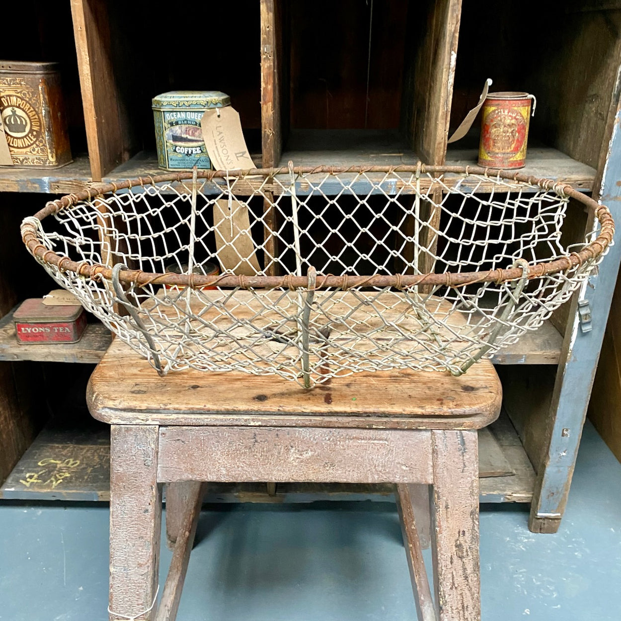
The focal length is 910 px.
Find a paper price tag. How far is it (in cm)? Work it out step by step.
Position in the image: (234, 238)
Endpoints: (224, 198), (243, 275)
Size in pixels = √((243 − 224)² + (275 − 198)²) = 79 px
Actual size ≈ 12.5 cm
Depth = focal length × actual size ÷ size in pixels = 910 × 12.5 ÷ 79 = 144.0 cm
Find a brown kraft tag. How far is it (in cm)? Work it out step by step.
Position in the image: (225, 139)
Endpoints: (213, 108), (236, 169)
Size in pixels = √((236 − 213)² + (169 − 108)²) = 65 px
Actual size ≈ 9.9 cm
Depth = focal length × actual size ÷ size in pixels = 910 × 9.9 ÷ 65 = 138.6 cm
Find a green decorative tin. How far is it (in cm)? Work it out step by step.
Position in the image: (183, 127)
Endpoints: (173, 169), (193, 91)
Size in pixels = √((193 − 173)² + (169 − 91)²) = 81 px
Actual size ≈ 12.2 cm
Depth = focal length × actual size ÷ size in pixels = 910 × 12.2 ÷ 81 = 137.1 cm
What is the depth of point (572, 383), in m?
1.49
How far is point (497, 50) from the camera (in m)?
1.68
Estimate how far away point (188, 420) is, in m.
1.13
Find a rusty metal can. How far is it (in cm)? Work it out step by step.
Position in the image: (504, 129)
Endpoints: (499, 168), (511, 92)
Size in pixels = √((511 − 499)² + (168 − 92)²) = 77 px
Actual size ≈ 11.6 cm
Depth = focal length × actual size ÷ size in pixels = 910 × 11.6 ÷ 77 = 137.1 cm
